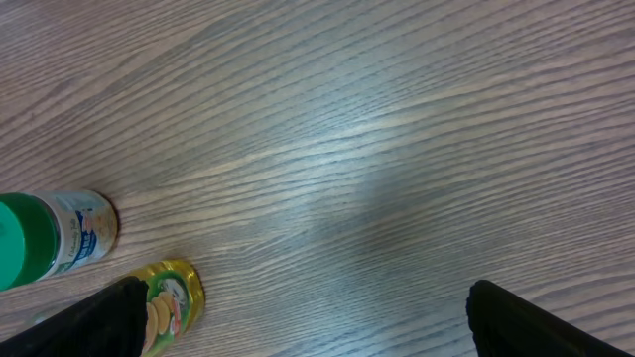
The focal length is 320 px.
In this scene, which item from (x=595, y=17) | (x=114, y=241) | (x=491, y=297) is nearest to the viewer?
(x=491, y=297)

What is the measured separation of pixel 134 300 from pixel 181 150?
21.1 centimetres

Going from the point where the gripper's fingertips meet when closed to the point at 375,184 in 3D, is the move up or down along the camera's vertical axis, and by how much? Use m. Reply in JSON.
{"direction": "up", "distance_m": 0.029}

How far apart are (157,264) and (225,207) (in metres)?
0.073

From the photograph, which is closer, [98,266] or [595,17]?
[595,17]

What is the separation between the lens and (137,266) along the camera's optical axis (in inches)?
11.35

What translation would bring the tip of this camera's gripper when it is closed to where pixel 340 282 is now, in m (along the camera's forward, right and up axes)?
(0.169, 0.022, -0.051)

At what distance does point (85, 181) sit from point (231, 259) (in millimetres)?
156

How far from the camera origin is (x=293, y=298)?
0.269 meters

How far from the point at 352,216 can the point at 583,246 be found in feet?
0.567

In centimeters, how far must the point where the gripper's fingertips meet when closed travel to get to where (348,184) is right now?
17.1

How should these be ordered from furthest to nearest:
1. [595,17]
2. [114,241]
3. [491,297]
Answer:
[114,241], [595,17], [491,297]

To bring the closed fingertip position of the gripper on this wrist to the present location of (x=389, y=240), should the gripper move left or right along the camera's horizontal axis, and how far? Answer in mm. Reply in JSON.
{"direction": "right", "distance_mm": 60}

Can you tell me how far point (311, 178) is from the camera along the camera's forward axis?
0.265m

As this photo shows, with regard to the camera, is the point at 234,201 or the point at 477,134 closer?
the point at 477,134

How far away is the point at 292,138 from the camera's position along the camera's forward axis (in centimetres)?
26.7

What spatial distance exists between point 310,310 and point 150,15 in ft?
0.958

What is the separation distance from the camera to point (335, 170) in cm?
26.2

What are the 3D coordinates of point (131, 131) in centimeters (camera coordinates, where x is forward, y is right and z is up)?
(28.7, -16.4, 4.1)

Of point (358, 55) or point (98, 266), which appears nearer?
point (358, 55)

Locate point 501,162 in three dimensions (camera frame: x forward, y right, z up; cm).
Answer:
(24.5, 14.3, 1.1)

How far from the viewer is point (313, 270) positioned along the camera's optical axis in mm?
266

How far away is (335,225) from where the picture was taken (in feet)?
0.863

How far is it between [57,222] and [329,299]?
0.212 m

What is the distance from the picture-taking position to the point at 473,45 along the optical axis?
24.6 cm

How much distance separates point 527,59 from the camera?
0.241 metres

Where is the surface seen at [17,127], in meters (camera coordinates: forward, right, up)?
(0.303, -0.282, 0.047)
